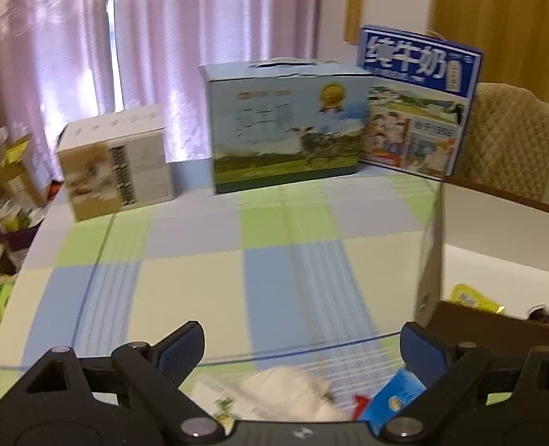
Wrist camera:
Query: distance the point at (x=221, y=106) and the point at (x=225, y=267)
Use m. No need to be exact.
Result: 0.24 metres
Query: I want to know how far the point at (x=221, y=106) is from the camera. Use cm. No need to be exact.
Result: 51 centimetres
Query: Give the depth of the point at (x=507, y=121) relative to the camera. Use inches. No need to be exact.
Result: 28 inches
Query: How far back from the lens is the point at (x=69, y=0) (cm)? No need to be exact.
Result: 103 centimetres
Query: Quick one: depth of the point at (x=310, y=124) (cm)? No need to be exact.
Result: 57 centimetres
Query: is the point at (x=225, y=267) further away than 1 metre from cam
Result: No
